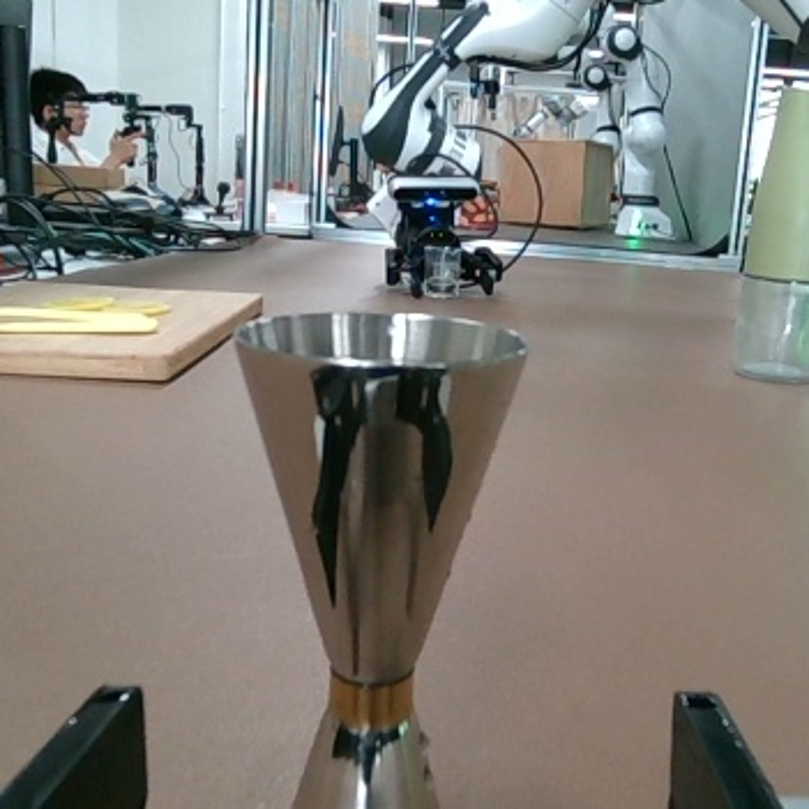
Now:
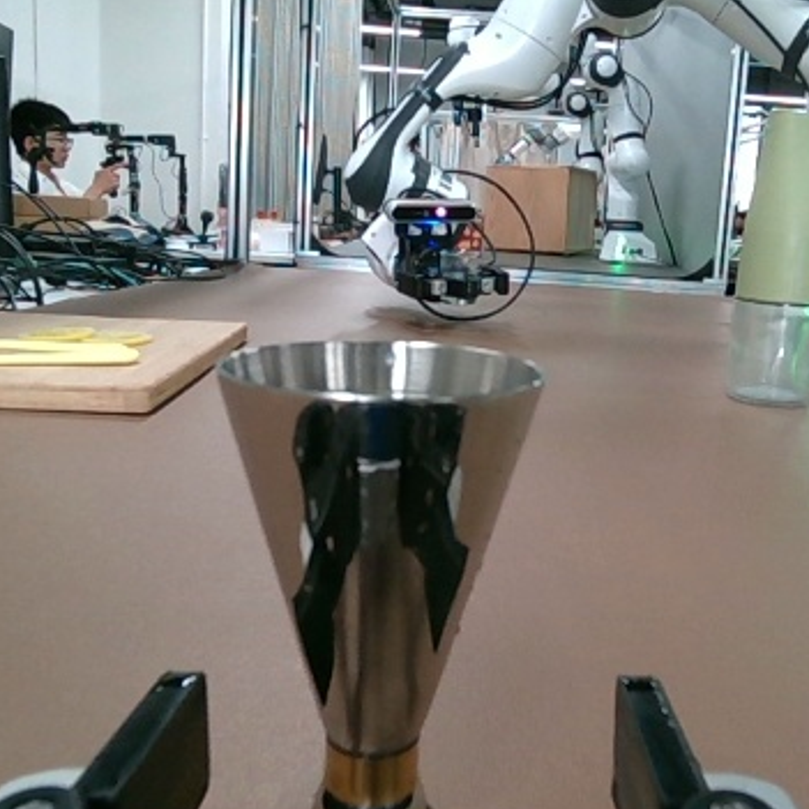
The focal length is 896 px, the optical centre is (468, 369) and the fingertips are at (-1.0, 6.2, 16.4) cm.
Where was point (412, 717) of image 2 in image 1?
[408, 651]
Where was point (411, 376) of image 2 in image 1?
[410, 345]
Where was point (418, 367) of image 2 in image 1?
[416, 337]
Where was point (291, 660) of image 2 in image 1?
[303, 612]
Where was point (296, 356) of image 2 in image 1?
[305, 325]
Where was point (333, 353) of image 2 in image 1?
[339, 324]
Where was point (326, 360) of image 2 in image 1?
[332, 330]
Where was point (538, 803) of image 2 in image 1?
[529, 743]
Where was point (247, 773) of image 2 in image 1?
[260, 712]
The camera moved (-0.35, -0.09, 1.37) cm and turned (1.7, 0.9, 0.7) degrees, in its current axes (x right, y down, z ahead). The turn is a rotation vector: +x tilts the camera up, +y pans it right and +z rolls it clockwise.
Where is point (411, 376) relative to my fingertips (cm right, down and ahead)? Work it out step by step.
In image 1: (410, 345)
Lens distortion: small
With the camera's turn undone = (410, 345) rotated by (-1.7, -0.9, -0.7) degrees = (396, 372)
Disparity in x = 396 − 411 = -15 px
Pixels from centre = 396 − 468 = -72 px
Depth = (focal length × move right − pixels from centre × move ahead) ÷ disparity = (896 × (-0.35) − (-72) × 1.37) ÷ (-15) = (-313.6 − (-98.64)) ÷ (-15) = -214.96 ÷ (-15) = 14.3 cm
Right of the camera = (x − centre x) × depth ÷ focal length = (411 − 468) × 14.3 ÷ 896 = -0.9 cm
Down from the camera = (y − centre y) × depth ÷ focal length = (376 − 369) × 14.3 ÷ 896 = 0.1 cm
From the fingertips = (right, down, depth) − fingertips = (-0.9, 0.1, 14.3) − (-1.0, 6.2, 16.4) = (0.1, -6.1, -2.1) cm
Between the fingers? no
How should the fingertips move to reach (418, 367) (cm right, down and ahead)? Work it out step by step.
In image 1: (416, 337)
Lens distortion: small, but there's too little parallax to triangulate reliably
Estimated depth ≈ 14.9 cm
Right of the camera = (x − centre x) × depth ÷ focal length = (418 − 468) × 14.9 ÷ 896 = -0.8 cm
Down from the camera = (y − centre y) × depth ÷ focal length = (367 − 369) × 14.9 ÷ 896 = 0.0 cm
From the fingertips = (right, down, depth) − fingertips = (-0.8, 0.0, 14.9) − (-1.0, 6.2, 16.4) = (0.2, -6.2, -1.5) cm
Between the fingers? no
